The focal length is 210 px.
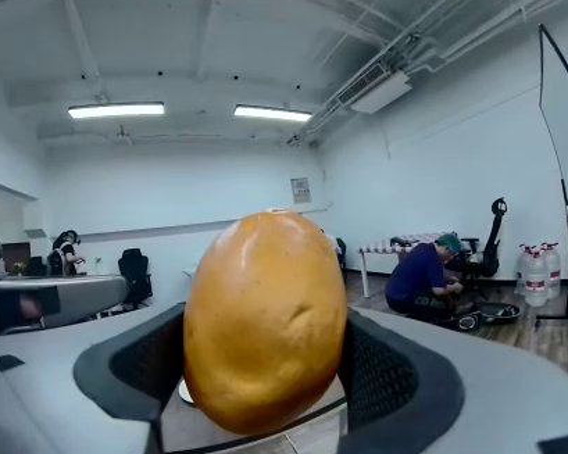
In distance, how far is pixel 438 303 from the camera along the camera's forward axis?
152.6 centimetres

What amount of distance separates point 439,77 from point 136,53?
158.41 inches

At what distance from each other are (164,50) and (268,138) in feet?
8.42

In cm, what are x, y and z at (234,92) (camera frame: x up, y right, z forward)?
(210.8, -75.5, 283.2)

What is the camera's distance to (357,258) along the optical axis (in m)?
4.25

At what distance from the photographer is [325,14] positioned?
1.62m

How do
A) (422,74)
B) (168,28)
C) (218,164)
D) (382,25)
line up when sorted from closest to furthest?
1. (168,28)
2. (382,25)
3. (422,74)
4. (218,164)

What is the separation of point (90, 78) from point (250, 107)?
2205mm

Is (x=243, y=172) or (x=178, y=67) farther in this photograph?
(x=243, y=172)

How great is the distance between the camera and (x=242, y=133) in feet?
12.30

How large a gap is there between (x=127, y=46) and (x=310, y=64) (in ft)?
8.14

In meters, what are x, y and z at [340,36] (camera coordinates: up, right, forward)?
(2.467, 0.825, 2.109)

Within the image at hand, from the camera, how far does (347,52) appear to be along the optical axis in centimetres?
239.4

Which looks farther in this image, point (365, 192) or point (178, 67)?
point (365, 192)

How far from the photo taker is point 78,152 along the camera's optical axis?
103.13 inches

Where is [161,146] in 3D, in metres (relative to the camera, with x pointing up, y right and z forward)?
(1.479, -2.271, 3.342)

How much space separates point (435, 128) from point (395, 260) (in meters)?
2.17

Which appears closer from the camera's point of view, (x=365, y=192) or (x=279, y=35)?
(x=279, y=35)

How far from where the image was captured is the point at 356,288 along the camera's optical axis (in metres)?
3.45

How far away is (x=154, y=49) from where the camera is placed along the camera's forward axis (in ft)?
5.55

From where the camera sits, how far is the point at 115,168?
9.727 feet

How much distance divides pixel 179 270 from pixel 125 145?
2531mm

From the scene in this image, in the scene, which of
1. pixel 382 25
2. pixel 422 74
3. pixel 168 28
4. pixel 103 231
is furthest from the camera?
pixel 103 231
